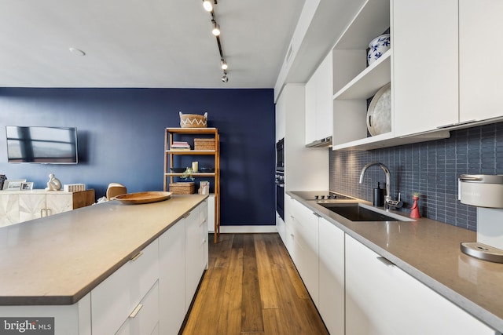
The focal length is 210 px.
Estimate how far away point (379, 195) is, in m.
1.673
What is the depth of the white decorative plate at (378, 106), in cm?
152.4
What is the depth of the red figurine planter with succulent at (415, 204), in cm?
130.9
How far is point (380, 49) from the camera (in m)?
1.432
